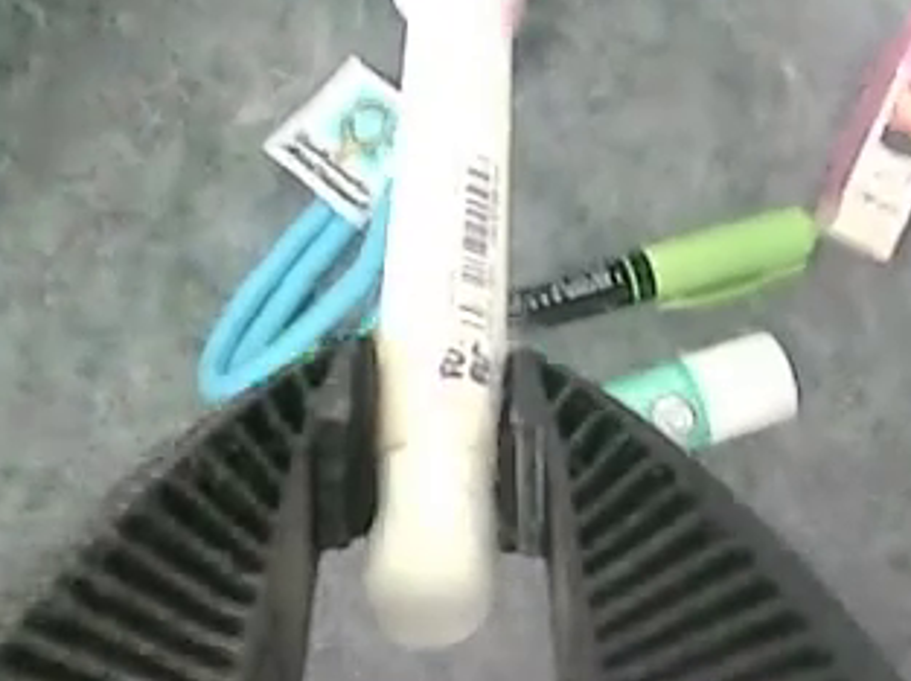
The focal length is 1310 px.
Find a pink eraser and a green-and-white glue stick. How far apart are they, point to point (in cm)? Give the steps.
Pink eraser: pixel (903, 112), depth: about 30.6 cm
Green-and-white glue stick: pixel (729, 388), depth: about 28.4 cm
Difference across the image: about 7.5 cm
Depth difference = 30.6 - 28.4 = 2.2 cm
Distance = sqrt(difference across the image^2 + depth difference^2) = sqrt(7.5^2 + 2.2^2) = 7.8 cm
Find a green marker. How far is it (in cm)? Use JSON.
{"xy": [723, 263], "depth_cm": 29.5}
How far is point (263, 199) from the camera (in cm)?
29.1
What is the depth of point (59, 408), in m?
0.280
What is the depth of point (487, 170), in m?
0.155
